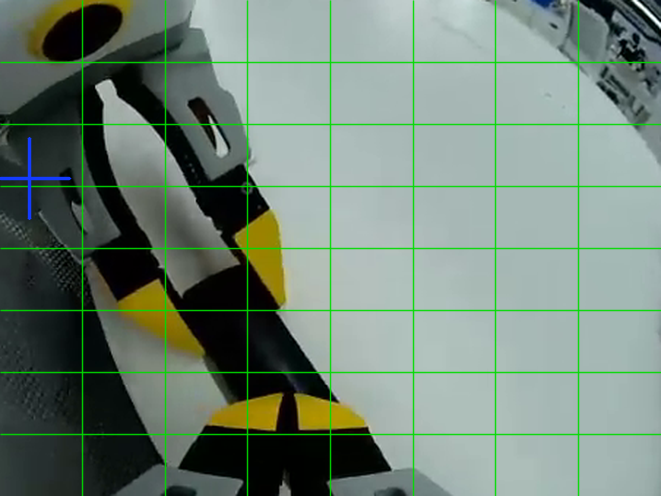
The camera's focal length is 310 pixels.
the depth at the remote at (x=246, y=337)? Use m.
0.131m or so.

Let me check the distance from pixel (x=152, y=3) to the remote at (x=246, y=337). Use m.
They're about 0.134m apart.

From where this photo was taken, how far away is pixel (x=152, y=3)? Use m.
The depth is 0.056m.

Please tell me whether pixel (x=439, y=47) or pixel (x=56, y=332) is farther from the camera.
Pixel (x=439, y=47) is deeper.

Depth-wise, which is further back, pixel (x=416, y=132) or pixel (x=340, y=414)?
Pixel (x=416, y=132), I'd say.

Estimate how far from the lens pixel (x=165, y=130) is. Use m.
About 0.107m.

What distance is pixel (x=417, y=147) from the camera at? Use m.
Pixel (x=417, y=147) sits about 0.229m away.

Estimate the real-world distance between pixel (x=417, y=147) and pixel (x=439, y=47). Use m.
Close to 0.242m.

